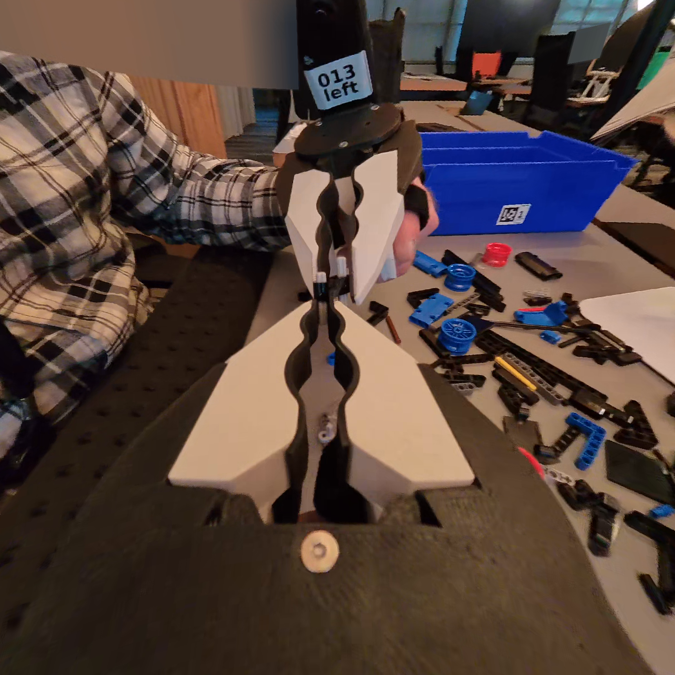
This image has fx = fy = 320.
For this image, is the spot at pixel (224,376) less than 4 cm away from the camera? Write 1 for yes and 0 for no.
0
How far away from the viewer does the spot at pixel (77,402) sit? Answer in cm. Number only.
22.1
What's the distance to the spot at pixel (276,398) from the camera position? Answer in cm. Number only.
8.2
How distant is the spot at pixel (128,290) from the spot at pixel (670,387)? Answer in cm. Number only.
47.2
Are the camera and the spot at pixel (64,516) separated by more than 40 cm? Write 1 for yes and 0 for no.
0
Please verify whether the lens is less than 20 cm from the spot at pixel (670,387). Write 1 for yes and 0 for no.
0
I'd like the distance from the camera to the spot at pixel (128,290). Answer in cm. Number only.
27.3
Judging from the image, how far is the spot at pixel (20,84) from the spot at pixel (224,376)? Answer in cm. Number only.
28.6
